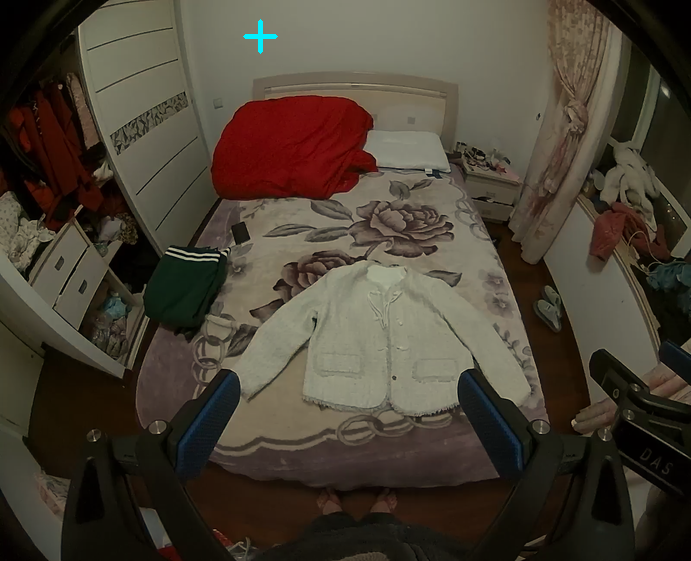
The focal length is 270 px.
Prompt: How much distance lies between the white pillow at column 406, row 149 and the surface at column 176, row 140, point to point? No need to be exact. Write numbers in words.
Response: one hundred forty-four centimetres

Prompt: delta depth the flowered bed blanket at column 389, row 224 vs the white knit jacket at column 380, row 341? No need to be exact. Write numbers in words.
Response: thirty-two centimetres

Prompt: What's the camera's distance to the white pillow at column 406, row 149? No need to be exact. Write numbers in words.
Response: one hundred thirty-six centimetres

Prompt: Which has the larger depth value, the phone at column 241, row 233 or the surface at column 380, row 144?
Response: the surface at column 380, row 144

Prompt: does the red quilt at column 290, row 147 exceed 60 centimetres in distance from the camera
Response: yes

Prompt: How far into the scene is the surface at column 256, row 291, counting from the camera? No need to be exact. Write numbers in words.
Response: eighty-seven centimetres

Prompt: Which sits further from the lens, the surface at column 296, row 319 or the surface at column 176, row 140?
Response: the surface at column 176, row 140

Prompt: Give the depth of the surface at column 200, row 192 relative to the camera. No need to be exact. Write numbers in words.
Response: one hundred fifty-four centimetres

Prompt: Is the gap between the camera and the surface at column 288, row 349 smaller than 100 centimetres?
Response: yes

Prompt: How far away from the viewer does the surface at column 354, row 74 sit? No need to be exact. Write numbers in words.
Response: one hundred nineteen centimetres

